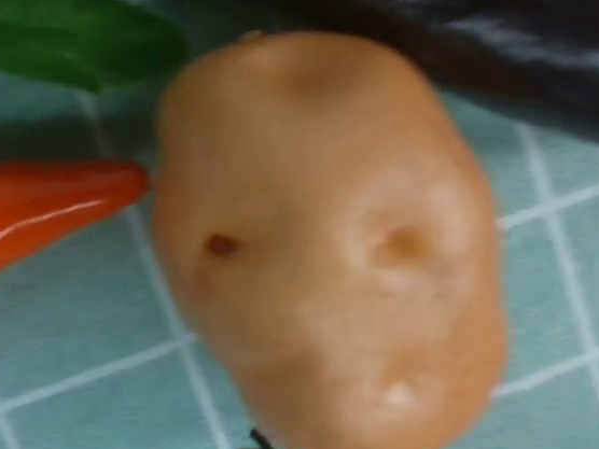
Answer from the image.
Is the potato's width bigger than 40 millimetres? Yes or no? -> Yes.
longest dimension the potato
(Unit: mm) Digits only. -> 87
